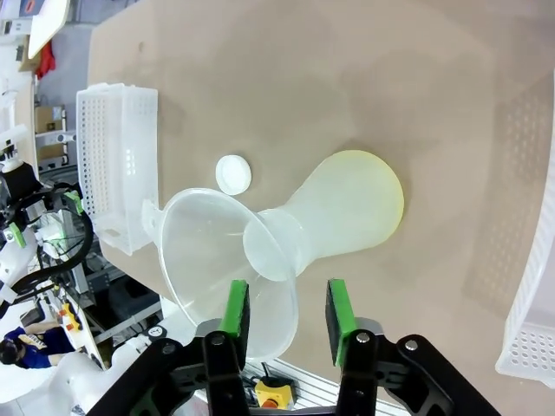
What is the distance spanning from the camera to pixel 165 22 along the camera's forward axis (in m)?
0.428

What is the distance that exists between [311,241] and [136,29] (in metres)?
0.536

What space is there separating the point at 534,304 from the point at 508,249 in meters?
0.074

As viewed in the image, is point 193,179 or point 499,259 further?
point 193,179

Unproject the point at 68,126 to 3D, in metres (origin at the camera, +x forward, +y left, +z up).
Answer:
(2.658, 2.190, 0.897)

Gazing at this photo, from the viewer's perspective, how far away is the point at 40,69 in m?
2.805

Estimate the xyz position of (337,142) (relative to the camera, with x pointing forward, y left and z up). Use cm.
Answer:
(33.1, -6.3, 7.7)

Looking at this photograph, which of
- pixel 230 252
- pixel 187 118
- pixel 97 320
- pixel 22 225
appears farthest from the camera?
pixel 97 320

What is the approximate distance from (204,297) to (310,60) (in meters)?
0.273

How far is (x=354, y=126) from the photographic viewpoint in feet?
1.037

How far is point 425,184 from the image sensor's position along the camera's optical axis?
290 millimetres

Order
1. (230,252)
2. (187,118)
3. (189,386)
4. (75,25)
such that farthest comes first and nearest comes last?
(75,25), (187,118), (230,252), (189,386)

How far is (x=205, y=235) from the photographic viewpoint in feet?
0.631

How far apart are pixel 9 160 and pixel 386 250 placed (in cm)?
51.9

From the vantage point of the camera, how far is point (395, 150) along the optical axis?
29.8cm

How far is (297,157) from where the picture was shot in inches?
14.26

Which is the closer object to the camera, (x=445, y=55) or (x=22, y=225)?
(x=445, y=55)

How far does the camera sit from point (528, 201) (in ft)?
0.765

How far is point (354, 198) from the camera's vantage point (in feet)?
0.811

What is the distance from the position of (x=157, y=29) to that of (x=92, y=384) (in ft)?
2.331

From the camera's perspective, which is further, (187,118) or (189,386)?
(187,118)

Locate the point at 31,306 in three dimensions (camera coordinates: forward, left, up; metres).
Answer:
(2.817, 2.996, -1.124)

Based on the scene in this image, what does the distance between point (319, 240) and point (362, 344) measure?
0.114 m
